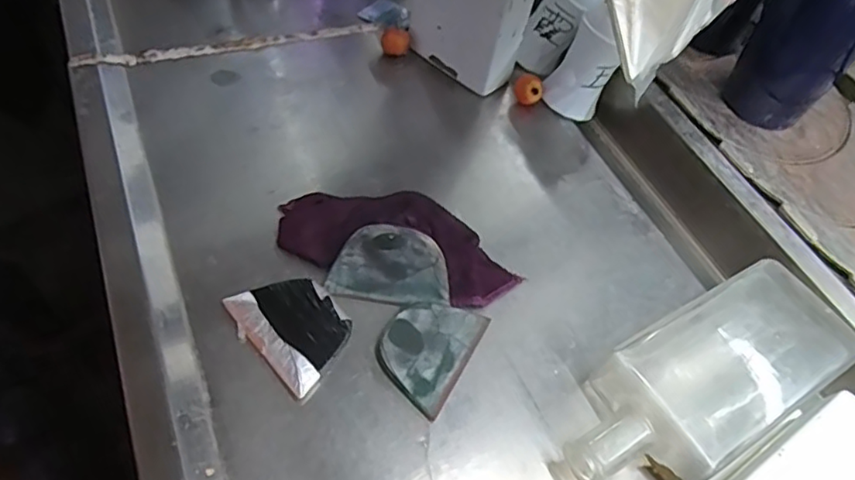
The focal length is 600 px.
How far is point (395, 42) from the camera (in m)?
0.589
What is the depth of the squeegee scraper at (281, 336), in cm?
40.6
